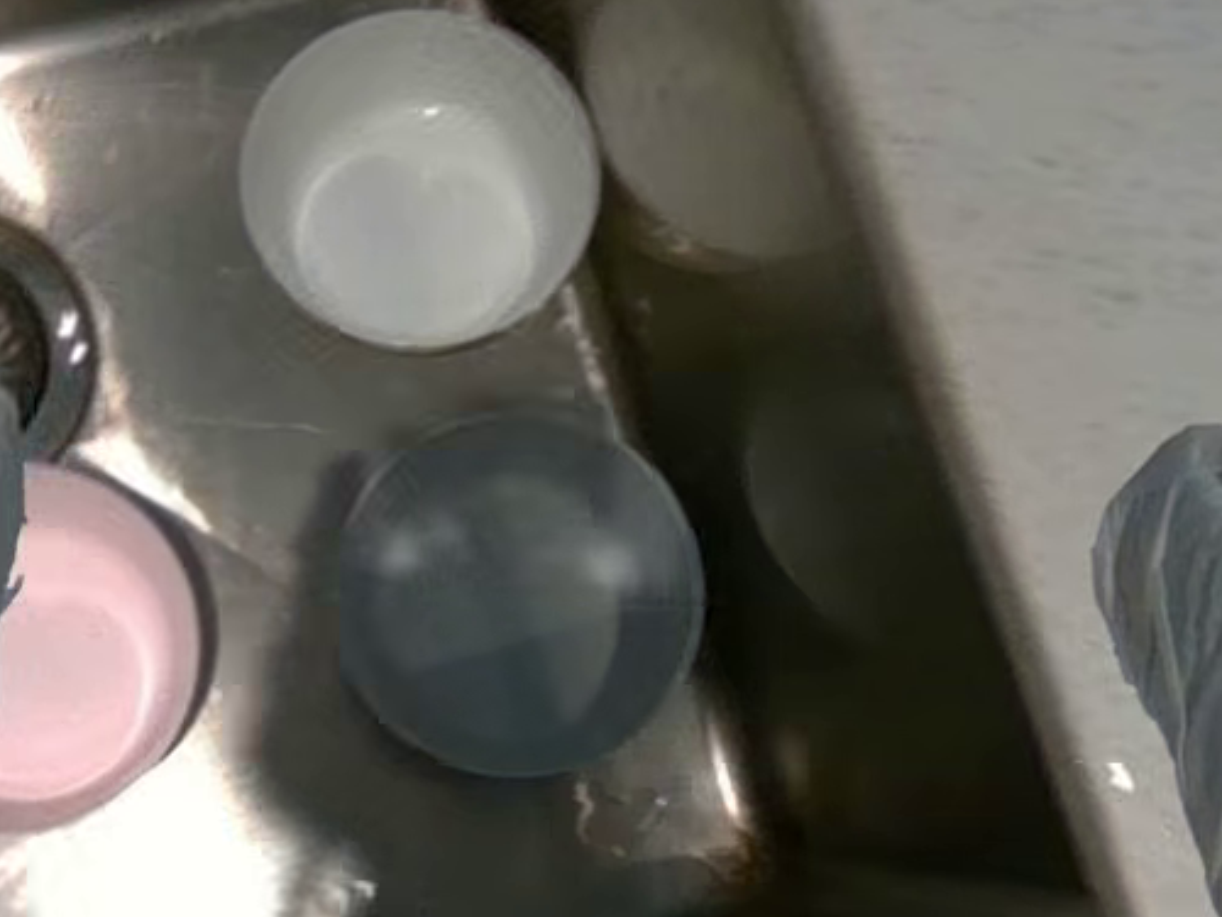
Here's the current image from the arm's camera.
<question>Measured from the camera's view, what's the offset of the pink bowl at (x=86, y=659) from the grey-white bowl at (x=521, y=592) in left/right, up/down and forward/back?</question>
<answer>left: 6.3 inches / down: 0.9 inches / back: 0.3 inches</answer>
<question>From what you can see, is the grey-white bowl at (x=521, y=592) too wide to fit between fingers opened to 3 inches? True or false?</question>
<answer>true</answer>
